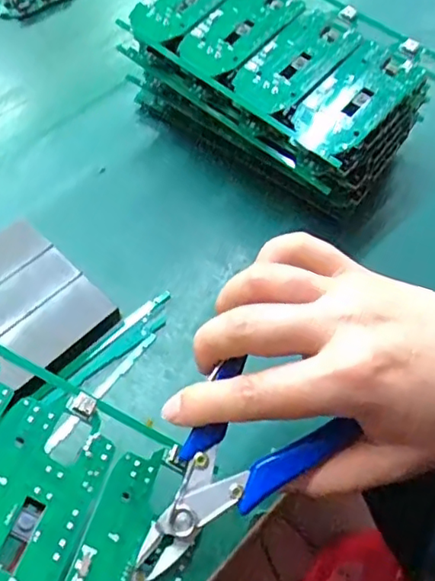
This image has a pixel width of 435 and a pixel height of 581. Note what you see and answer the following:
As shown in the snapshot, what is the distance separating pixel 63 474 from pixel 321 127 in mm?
233

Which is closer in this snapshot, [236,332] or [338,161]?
[236,332]

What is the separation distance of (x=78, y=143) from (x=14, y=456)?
0.273m

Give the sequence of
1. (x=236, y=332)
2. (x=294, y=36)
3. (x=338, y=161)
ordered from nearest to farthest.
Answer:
1. (x=236, y=332)
2. (x=338, y=161)
3. (x=294, y=36)

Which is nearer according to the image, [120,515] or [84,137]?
[120,515]

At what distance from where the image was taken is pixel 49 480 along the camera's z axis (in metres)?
0.229

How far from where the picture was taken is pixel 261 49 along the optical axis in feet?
1.192

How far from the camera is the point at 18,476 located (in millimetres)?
224

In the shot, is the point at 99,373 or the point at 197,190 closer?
the point at 99,373

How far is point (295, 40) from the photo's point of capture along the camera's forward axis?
0.367 metres

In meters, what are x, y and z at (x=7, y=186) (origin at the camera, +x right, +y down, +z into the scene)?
(-0.147, -0.073, 0.404)

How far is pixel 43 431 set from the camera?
0.239m

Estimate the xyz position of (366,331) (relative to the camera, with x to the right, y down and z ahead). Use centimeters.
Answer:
(5.7, 1.5, 22.0)

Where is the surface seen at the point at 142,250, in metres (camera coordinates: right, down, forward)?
(-0.050, -0.027, 0.384)

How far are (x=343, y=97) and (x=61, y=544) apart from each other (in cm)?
28.0

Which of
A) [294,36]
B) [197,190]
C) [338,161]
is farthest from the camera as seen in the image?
[197,190]

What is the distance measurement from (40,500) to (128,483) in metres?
0.037

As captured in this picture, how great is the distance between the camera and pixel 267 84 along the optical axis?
0.352 metres

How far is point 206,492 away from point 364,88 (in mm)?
252

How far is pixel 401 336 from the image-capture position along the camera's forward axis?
0.730ft

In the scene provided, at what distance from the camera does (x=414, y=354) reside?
216 mm

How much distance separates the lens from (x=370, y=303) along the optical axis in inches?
9.21

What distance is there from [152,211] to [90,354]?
0.111m
